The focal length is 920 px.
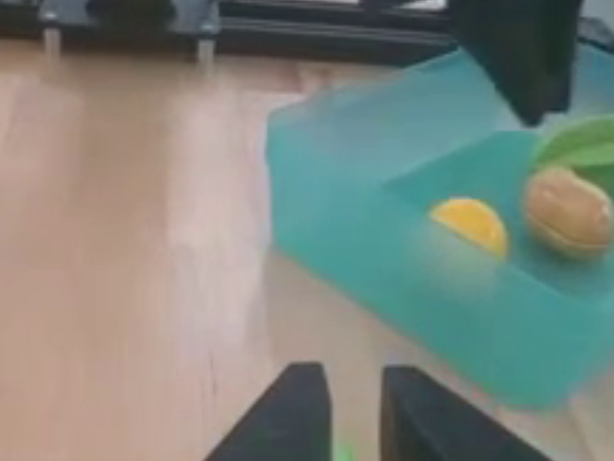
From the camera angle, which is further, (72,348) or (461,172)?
(461,172)

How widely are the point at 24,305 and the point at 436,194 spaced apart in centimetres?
25.0

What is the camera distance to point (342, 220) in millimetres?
438

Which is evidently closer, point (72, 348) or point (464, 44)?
point (72, 348)

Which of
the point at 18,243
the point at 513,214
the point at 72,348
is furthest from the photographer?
the point at 513,214

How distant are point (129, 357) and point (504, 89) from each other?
0.789ft

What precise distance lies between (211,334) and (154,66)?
11.63 inches

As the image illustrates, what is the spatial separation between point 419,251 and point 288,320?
0.072m

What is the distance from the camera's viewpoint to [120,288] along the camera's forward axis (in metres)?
0.436

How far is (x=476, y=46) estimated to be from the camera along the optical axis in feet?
1.558

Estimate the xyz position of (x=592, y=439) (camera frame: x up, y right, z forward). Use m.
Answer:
(-0.089, 0.121, 0.396)

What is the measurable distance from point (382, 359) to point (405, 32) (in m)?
0.368

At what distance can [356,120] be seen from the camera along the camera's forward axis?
509 millimetres

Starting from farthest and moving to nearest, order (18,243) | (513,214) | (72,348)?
1. (513,214)
2. (18,243)
3. (72,348)

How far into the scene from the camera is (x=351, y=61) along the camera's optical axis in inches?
27.62

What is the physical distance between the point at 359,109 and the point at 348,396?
175mm

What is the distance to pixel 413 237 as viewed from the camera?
0.409 metres

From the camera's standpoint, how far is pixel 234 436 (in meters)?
0.084

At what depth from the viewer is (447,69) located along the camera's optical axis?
55.7 cm

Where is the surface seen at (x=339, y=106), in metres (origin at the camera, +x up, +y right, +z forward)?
(0.065, 0.017, 0.493)

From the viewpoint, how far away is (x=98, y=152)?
54.3 centimetres

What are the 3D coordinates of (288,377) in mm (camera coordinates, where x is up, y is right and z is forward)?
(-16, -2, 99)

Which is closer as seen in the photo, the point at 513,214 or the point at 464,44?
the point at 464,44
